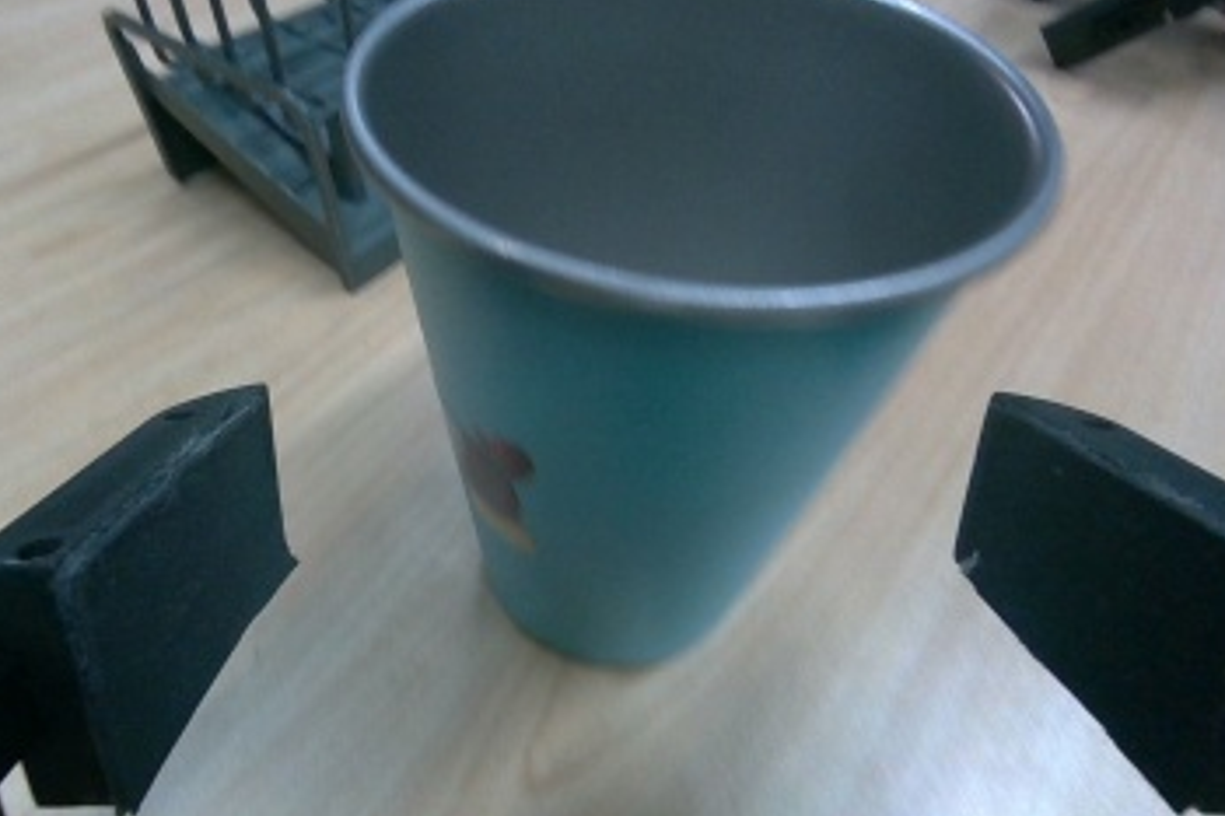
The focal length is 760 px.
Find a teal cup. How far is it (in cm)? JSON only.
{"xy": [705, 169], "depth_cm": 14.1}
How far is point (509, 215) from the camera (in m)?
0.137
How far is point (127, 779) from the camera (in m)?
0.067
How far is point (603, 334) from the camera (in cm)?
7.6
